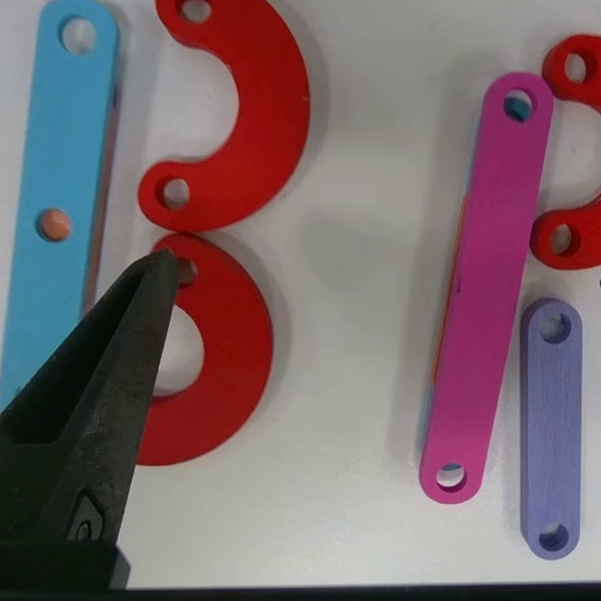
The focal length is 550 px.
Prompt: A person facing the same way as the camera: which side of the pink bar @ <491, 281> is the light-blue bar @ <59, 204> on for them, right or left?
Response: left

Prompt: Which side of the photo, bottom or top, should a crop start from so that the short purple bar @ <551, 423> disappears before the light-blue bar @ <59, 204>?
Response: bottom

Prompt: If this photo were rotated 90 degrees counterclockwise, would the pink bar @ <491, 281> end up nearer the top or bottom?
Response: top

Prompt: The gripper is over the light-blue bar @ <59, 204> and must go to the short purple bar @ <551, 423>. Which way across the image should it move, right or left?
Response: right

